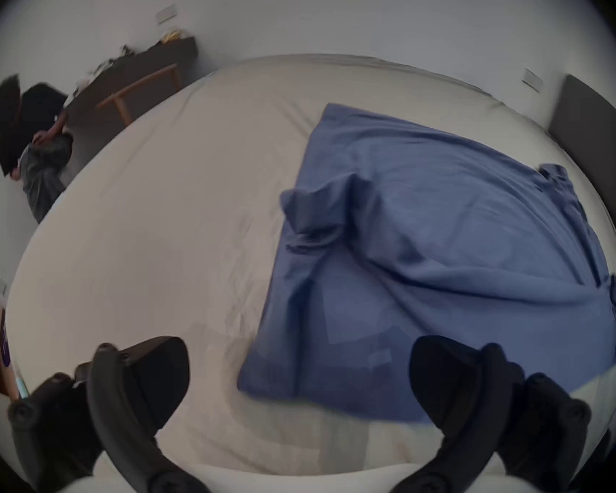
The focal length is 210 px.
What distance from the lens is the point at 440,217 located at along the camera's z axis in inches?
6.55

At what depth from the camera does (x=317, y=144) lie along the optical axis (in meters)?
0.23

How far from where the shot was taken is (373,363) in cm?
10.6

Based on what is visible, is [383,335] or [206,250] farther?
[206,250]

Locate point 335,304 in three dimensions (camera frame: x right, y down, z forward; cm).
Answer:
(1.8, 3.7, 12.9)

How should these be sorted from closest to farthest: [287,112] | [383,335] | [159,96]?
[383,335] < [287,112] < [159,96]

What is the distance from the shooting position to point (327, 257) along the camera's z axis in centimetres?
14.8

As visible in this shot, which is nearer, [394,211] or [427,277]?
[427,277]

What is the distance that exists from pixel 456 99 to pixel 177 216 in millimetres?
740

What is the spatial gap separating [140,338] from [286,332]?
4.49 inches

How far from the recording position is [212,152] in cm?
23.2

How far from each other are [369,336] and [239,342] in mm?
79

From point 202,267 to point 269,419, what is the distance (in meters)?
0.12

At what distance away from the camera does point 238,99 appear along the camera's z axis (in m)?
0.35

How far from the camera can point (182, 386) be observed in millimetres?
63

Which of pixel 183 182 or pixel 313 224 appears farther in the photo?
pixel 183 182

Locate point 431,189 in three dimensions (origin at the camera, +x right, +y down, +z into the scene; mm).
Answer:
(129, -58, 186)

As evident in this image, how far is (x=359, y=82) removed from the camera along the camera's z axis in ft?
1.33

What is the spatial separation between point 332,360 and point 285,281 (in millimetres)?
59

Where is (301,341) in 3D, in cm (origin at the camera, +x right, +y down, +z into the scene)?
(-0.4, 5.8, 11.8)

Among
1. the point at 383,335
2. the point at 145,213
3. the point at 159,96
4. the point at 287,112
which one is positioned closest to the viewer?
the point at 383,335

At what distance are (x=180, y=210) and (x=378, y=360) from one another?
209 millimetres

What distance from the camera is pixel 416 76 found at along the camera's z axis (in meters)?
0.53
